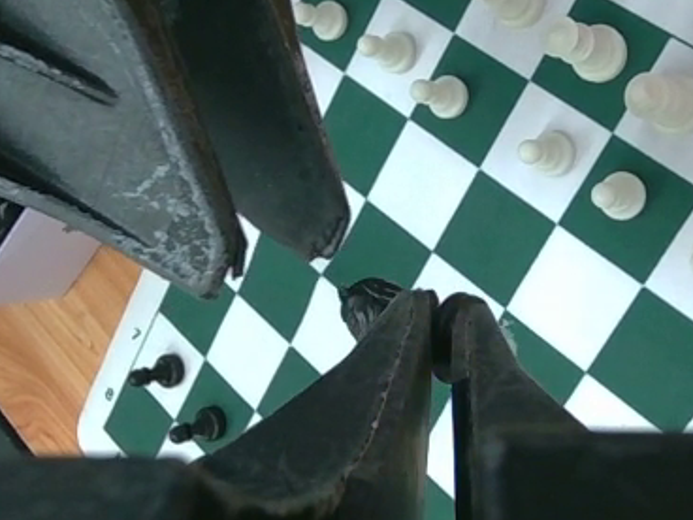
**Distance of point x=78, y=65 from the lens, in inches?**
The camera sees point x=78, y=65 at a depth of 5.6 inches.

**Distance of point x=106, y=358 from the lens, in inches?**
The camera sees point x=106, y=358 at a depth of 17.0 inches.

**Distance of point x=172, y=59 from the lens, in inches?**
The camera sees point x=172, y=59 at a depth of 5.5 inches.

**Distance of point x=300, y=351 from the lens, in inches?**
The camera sees point x=300, y=351 at a depth of 13.8 inches.

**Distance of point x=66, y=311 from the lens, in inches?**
The camera sees point x=66, y=311 at a depth of 17.8 inches.

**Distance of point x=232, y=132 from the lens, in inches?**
The camera sees point x=232, y=132 at a depth of 7.1 inches.

